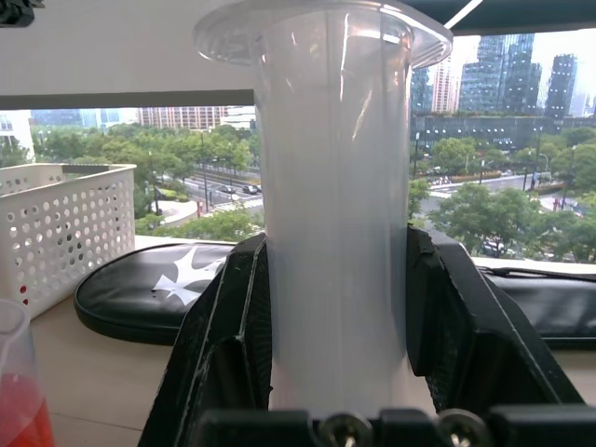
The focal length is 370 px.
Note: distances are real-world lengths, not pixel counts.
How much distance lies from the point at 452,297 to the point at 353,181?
3.0cm

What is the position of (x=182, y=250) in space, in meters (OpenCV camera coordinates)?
(-0.139, 0.033, 0.460)

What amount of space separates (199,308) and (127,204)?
1.417 feet

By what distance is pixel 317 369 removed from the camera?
8.7 centimetres

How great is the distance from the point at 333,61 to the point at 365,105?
0.01m

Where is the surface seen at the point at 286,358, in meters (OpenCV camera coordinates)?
(-0.002, 0.033, 0.089)

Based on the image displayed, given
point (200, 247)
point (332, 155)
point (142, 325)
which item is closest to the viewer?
point (332, 155)

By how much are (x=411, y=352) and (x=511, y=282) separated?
1.140 ft

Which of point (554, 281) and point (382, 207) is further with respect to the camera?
point (554, 281)

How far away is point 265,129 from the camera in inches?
3.27

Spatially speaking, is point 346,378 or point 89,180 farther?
point 89,180

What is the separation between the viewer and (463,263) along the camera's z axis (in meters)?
0.07

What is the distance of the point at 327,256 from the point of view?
8.0 centimetres

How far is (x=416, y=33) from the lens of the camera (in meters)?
0.08

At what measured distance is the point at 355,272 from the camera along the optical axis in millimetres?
81

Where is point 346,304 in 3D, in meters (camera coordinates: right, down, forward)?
(0.012, 0.018, 0.082)

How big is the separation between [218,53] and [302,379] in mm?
82

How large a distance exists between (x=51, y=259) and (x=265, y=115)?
0.35 meters

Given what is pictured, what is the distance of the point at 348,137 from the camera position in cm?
7.6

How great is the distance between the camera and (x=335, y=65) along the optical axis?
7.4cm

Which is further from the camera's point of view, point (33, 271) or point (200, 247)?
point (200, 247)

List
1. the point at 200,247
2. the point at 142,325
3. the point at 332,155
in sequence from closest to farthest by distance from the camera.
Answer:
1. the point at 332,155
2. the point at 142,325
3. the point at 200,247

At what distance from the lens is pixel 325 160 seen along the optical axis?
0.08 m
